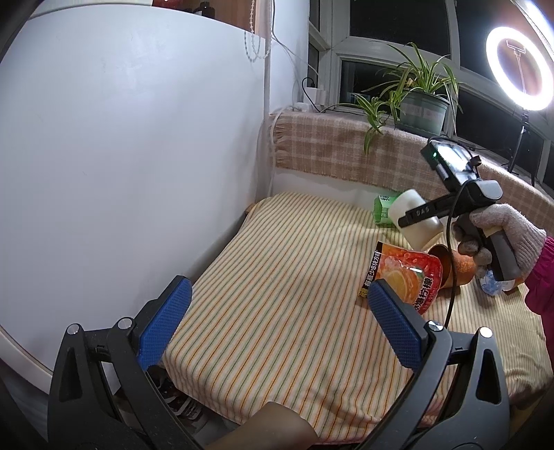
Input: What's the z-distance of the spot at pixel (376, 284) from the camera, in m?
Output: 0.097 m
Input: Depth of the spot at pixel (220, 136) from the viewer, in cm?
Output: 36.2 cm
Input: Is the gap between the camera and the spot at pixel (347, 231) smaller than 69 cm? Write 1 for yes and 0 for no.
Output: 1
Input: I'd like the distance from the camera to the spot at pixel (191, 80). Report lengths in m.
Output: 0.252 m
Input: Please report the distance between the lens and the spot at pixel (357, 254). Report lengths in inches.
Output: 13.8 in
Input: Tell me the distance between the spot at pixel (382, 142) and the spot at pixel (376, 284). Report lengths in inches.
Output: 15.8 in
